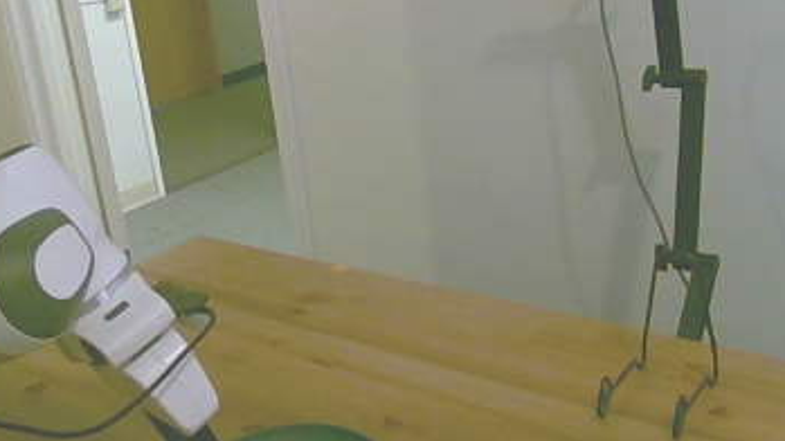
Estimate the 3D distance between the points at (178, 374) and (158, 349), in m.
0.03
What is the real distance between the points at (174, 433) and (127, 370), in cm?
17.0
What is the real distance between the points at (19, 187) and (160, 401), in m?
0.20
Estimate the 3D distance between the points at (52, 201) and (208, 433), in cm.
24.2
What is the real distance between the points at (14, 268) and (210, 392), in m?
0.19
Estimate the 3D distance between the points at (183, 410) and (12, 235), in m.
0.19
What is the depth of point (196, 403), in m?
0.69
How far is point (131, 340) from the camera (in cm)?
67.4
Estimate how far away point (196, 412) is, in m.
0.69
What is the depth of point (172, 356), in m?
0.69
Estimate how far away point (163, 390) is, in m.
0.68
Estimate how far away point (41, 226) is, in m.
0.64
